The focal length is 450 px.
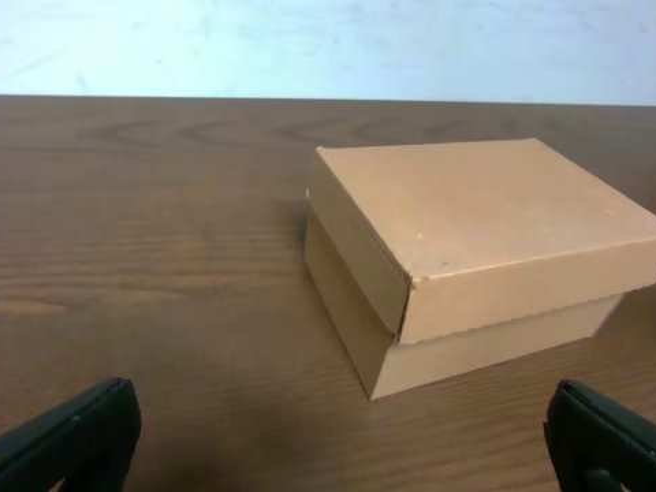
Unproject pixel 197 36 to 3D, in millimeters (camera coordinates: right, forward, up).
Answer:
(-157, 535, 252)

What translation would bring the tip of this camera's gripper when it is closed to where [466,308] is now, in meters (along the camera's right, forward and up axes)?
(0.070, 0.130, 0.002)

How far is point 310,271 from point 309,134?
241 millimetres

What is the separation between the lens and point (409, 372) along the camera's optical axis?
0.26m

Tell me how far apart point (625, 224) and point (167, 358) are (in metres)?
0.29

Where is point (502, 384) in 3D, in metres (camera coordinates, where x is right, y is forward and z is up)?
(0.115, 0.290, -0.092)

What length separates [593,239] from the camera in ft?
0.81

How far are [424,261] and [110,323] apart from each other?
207 mm

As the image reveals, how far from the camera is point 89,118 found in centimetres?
49.4

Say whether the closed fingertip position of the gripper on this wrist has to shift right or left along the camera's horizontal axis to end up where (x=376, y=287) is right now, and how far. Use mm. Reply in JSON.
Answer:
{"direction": "right", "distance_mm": 24}

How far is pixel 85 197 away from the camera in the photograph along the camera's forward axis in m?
0.39

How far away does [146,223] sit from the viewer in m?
0.37

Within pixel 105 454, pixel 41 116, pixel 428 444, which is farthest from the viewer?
pixel 41 116

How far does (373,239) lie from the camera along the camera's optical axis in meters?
0.23

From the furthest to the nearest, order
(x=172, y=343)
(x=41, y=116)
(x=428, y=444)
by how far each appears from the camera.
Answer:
(x=41, y=116) → (x=172, y=343) → (x=428, y=444)

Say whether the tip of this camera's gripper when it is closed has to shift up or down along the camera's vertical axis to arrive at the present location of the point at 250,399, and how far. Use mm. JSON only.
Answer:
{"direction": "down", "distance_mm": 56}

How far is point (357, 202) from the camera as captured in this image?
0.799 ft

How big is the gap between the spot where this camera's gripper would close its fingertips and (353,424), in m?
0.18

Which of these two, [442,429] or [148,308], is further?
[148,308]

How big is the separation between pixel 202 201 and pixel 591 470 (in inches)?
14.56

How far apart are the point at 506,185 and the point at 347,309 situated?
0.13 m

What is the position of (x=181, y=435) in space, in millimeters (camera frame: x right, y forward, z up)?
(-79, 239, -102)

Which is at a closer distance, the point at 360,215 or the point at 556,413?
the point at 556,413

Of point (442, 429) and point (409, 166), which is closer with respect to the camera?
point (442, 429)

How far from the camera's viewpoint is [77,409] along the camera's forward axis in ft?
0.26

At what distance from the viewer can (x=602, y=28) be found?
2.249ft

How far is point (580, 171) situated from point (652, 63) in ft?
2.13
